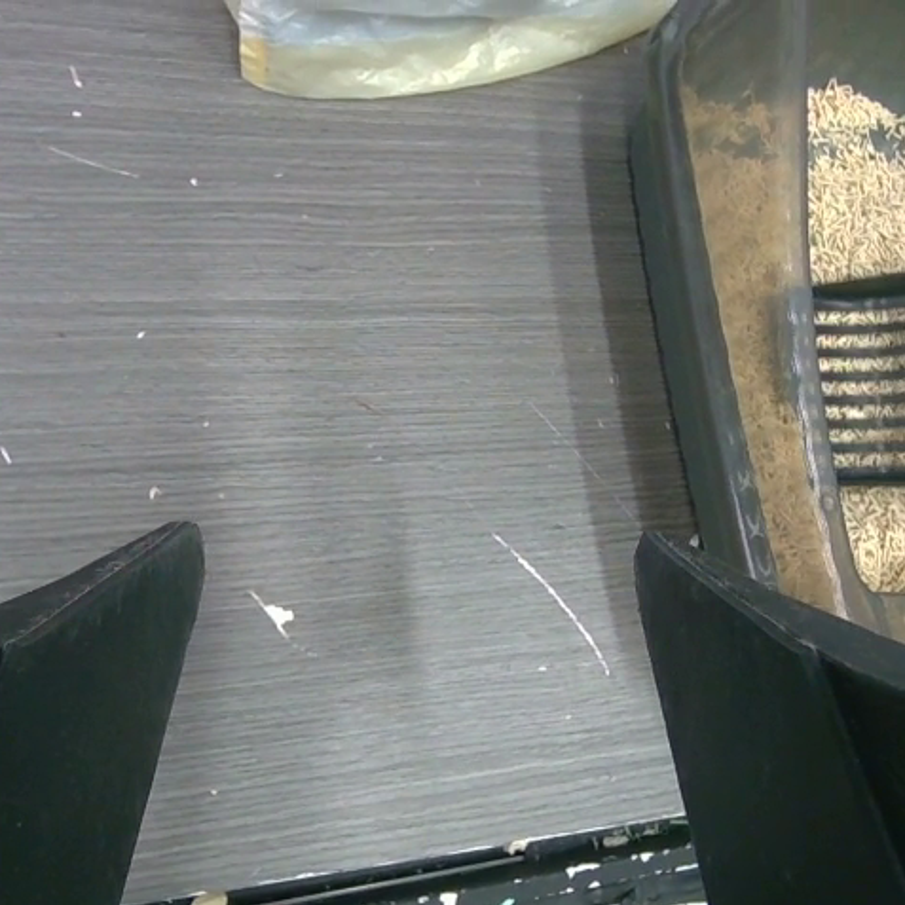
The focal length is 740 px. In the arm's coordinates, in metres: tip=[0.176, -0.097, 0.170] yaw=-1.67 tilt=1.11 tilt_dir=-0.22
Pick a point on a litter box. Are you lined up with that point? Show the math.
Litter box: pixel (837, 90)
Where the gripper would land if lowered straight down: (326, 580)
Offset right in the picture ~ 0.265 m
Offset up in the picture ~ 0.267 m
Picture right, in the arm's axes = (cos(yaw), sin(yaw)) = (cos(-1.67), sin(-1.67)) = (-0.099, -0.995)
Picture up, in the arm's axes = (-sin(yaw), cos(yaw)) = (0.995, -0.099)
Move = offset right * picture right + offset up * picture up = 0.265 * (-0.099, -0.995) + 0.267 * (0.995, -0.099) = (0.239, -0.290) m
Target = tip + move = (0.176, -0.097) + (0.239, -0.290) = (0.415, -0.387) m
Length of the move = sqrt(0.239**2 + (-0.290)**2) = 0.376 m
Lined up (within 0.02 m)? 0.376 >= 0.02, so no
